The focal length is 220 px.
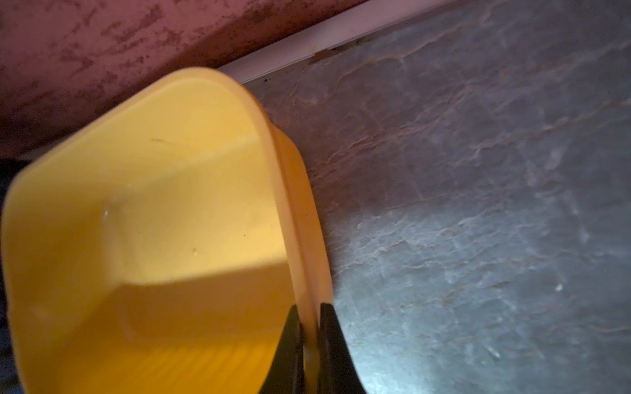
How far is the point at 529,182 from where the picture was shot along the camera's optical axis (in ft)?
0.370

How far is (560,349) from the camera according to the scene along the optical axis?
0.358 feet

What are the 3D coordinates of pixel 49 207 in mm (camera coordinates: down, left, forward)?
(11, 214, 180)

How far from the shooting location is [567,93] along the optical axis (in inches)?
4.23

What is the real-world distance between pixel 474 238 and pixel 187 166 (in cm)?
21.0

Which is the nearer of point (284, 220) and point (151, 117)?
point (284, 220)

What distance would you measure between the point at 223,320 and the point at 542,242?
0.213 meters

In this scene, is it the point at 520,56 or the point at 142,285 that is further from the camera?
the point at 142,285

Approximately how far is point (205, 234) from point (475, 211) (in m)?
0.191

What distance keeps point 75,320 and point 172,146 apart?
0.171 meters

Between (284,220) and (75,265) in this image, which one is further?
(75,265)

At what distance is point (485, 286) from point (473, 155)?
66 mm

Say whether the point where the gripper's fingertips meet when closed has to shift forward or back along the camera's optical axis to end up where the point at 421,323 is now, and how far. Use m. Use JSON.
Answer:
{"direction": "forward", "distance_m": 0.035}

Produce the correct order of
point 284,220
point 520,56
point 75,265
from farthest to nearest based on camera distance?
point 75,265, point 520,56, point 284,220

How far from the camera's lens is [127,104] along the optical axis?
116 millimetres

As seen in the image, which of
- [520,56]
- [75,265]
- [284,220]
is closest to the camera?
[284,220]

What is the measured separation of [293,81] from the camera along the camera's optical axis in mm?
157

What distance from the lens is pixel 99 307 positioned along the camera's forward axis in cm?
20.4

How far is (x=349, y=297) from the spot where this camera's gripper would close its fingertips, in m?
0.056

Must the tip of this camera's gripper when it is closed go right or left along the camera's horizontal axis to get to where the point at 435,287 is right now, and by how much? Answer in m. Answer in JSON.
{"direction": "right", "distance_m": 0.071}

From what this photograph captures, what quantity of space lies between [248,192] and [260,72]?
8.7 cm

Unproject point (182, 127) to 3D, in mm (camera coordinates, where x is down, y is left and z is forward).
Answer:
(-38, 81, 140)

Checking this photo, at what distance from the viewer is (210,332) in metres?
0.184

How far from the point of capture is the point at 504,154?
11.6cm

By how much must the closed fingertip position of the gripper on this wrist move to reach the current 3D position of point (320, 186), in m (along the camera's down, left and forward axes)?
(-0.055, -0.006, 0.055)

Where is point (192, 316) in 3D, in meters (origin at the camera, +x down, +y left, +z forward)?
(0.100, 0.103, 0.192)

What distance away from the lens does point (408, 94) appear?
13.2 centimetres
